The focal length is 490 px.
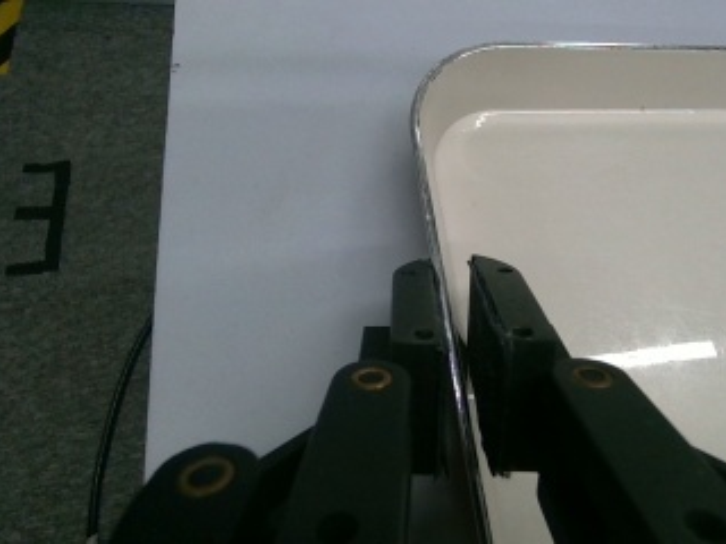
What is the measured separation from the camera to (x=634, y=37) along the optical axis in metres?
0.159

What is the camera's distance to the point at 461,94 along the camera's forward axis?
0.429ft

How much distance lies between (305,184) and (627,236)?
86mm

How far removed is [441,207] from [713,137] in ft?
0.303

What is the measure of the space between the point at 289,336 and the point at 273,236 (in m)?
0.025

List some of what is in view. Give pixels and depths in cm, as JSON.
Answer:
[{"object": "glossy dish", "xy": [645, 227], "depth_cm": 12.7}]

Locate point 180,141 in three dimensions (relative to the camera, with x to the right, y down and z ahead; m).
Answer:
(-0.046, -0.033, 0.130)

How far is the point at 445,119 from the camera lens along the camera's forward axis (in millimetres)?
132

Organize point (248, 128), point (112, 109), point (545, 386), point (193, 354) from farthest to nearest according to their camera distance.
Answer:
1. point (112, 109)
2. point (248, 128)
3. point (193, 354)
4. point (545, 386)

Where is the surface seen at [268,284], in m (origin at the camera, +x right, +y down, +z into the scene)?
(-0.021, 0.003, 0.116)

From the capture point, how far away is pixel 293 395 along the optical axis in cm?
10.6

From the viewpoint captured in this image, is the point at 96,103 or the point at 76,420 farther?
the point at 96,103

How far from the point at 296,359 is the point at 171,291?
32mm

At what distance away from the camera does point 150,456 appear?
0.328 feet

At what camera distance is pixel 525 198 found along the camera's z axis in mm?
128

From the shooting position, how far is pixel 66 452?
2.227 ft

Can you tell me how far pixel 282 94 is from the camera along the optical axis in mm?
138
